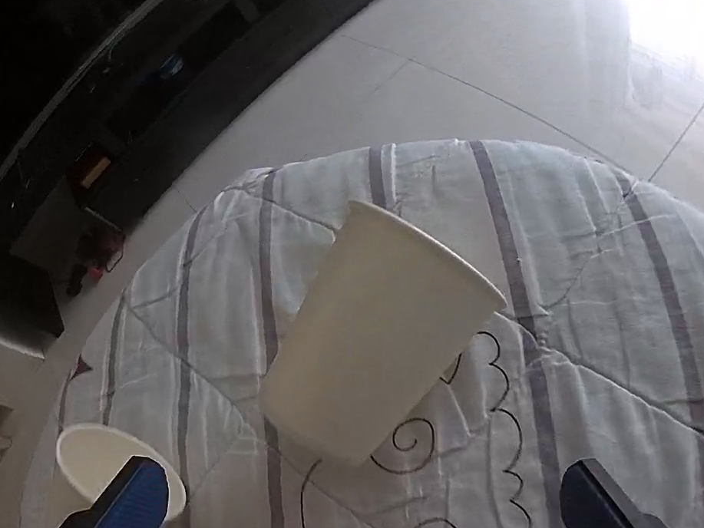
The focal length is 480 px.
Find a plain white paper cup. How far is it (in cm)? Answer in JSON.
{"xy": [391, 308], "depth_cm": 16.3}
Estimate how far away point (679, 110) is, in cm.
90.8
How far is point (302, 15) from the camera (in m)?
1.314
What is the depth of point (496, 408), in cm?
19.4
